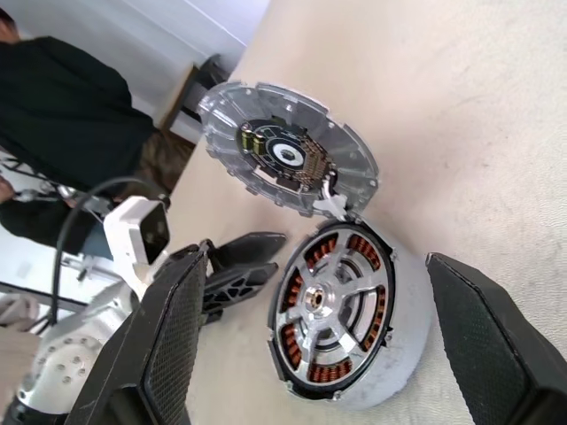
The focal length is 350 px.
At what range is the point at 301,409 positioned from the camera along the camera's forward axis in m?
0.197

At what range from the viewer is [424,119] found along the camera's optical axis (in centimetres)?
20.1

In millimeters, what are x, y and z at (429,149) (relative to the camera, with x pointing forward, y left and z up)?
(189, -80, 34)

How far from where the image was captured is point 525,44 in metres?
0.165

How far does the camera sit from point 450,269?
0.301 feet

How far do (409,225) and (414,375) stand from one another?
7.2cm

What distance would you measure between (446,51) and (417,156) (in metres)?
0.071

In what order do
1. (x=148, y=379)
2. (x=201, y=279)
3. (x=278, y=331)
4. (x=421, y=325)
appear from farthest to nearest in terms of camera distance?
(x=278, y=331) → (x=421, y=325) → (x=201, y=279) → (x=148, y=379)

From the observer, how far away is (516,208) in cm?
14.6

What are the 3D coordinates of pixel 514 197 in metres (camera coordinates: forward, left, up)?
(0.148, -0.099, 0.006)

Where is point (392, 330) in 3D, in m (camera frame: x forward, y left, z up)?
(0.139, -0.044, -0.047)

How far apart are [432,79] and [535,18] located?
0.175 ft

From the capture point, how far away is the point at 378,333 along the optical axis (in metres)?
0.140

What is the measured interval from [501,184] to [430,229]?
3.7 cm

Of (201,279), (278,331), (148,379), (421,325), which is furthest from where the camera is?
(278,331)

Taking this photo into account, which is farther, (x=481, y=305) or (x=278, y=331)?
(x=278, y=331)

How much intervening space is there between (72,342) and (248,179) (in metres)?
0.201

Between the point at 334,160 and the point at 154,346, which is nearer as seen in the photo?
the point at 154,346

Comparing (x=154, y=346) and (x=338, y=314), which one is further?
(x=338, y=314)

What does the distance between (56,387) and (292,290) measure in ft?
0.689

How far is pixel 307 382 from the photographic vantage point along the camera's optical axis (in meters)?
0.155

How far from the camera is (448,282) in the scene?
92 mm

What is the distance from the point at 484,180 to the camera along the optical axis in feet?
0.530
